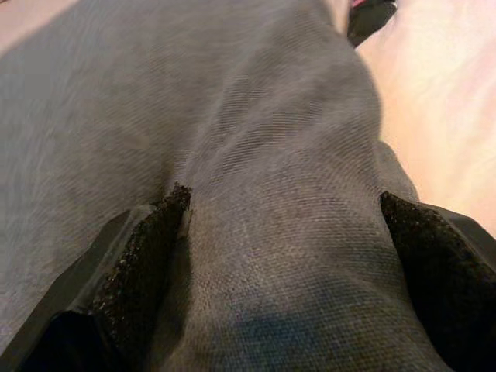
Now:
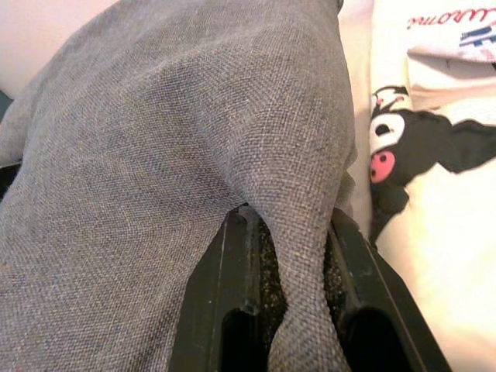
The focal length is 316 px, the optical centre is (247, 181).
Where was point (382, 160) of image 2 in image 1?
out of view
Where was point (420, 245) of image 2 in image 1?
[430, 29]
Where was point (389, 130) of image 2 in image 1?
out of view
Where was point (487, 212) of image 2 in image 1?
out of view
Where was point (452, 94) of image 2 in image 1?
out of view
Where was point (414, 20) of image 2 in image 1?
out of view
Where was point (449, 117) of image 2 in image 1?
out of view
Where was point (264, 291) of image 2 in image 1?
on the gripper
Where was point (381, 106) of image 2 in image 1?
out of view
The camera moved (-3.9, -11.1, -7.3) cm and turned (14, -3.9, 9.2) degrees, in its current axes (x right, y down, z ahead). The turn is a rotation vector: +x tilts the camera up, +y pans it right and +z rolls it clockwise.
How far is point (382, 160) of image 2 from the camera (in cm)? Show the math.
In image 1: out of view, so can't triangulate
Estimated depth ≈ 34.6 cm
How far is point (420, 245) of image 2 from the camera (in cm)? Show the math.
In image 1: (430, 29)
Lens distortion: small
Corrected for the turn = (430, 29) rotated by (-14, 3.9, -9.2) degrees = (422, 85)
Shift in y = 85 − 245 = -160 px
Pixels from centre = 85 − 181 = -96 px
Depth = (focal length × move down − pixels from centre × move ahead) ÷ shift = (316 × (-11.1) − (-96) × (-7.3)) ÷ (-160) = (-3507.6 − 700.8) ÷ (-160) = -4208.4 ÷ (-160) = 26.3 cm
